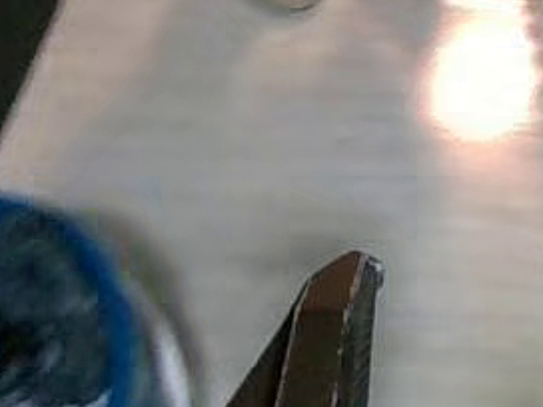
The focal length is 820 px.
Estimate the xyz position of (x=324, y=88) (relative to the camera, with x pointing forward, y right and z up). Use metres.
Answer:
(0.968, 0.063, 0.135)

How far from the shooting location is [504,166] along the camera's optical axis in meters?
0.88

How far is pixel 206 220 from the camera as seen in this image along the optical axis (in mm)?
922

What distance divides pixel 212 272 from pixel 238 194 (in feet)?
0.30

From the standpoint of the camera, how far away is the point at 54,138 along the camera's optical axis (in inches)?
39.91

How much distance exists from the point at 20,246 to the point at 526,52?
1.909ft

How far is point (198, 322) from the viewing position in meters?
0.88

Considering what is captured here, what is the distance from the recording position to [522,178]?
2.836 ft

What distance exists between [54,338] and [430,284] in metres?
0.36

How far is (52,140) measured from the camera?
101.3 cm

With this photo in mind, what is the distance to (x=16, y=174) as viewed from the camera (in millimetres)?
1002

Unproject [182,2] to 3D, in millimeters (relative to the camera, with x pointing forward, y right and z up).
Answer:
(1067, -111, 256)

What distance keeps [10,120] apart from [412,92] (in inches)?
18.20

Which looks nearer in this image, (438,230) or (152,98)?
(438,230)

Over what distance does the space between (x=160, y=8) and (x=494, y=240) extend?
524 millimetres

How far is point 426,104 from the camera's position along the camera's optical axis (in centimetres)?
93.0

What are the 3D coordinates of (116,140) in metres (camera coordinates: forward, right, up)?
(0.993, -0.174, 0.074)

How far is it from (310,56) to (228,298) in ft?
1.02

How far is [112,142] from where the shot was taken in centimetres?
99.3
